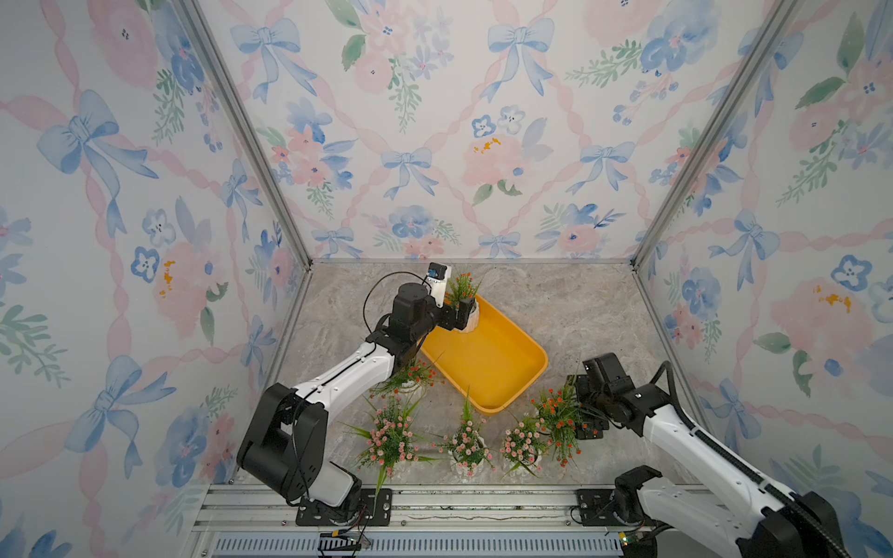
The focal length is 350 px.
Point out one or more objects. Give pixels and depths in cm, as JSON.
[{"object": "red flower pot", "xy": [408, 385], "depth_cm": 87.5}, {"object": "pink flower pot", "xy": [468, 451], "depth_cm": 68.7}, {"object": "pink flower pot", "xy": [523, 448], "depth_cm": 70.0}, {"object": "large pink flower pot", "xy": [391, 441], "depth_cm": 69.3}]
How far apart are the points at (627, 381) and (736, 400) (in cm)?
41.3
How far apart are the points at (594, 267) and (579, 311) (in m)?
0.219
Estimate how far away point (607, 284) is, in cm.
116.7
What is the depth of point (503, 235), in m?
1.193
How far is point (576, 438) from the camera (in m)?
0.756
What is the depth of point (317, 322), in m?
1.066
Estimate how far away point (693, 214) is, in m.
0.994
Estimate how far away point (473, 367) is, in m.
0.988
